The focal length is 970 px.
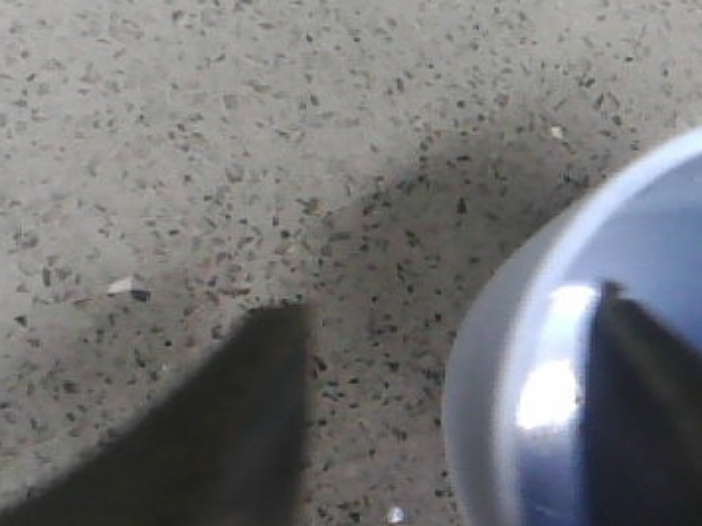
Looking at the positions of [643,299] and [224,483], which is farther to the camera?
[643,299]

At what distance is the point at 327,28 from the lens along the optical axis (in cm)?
22.5

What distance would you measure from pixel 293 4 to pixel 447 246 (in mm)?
68

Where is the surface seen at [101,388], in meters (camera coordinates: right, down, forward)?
(-0.050, 0.025, 0.208)

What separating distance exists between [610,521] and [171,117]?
141 mm

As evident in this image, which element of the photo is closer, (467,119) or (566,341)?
(566,341)

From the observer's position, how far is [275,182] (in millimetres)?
218

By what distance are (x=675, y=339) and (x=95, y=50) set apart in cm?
15.8

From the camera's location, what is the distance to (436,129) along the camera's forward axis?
0.728 ft

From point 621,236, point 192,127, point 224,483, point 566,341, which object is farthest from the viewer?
point 192,127

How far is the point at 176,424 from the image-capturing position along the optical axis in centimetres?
9.5

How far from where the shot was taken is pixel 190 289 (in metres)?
0.212

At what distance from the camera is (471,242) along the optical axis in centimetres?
21.7

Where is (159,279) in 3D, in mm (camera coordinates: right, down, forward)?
(-40, 3, 212)

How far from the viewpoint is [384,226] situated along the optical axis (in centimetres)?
21.7

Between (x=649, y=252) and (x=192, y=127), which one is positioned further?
(x=192, y=127)

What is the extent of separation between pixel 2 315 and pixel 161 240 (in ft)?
0.111

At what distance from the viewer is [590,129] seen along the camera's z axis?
0.734ft

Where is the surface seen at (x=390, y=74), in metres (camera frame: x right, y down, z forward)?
(0.009, -0.044, 0.224)

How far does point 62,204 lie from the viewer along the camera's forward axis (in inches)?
8.44

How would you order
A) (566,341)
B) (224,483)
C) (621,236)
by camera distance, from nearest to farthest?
(224,483)
(621,236)
(566,341)

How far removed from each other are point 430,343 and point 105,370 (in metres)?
0.067

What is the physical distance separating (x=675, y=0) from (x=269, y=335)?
164 millimetres
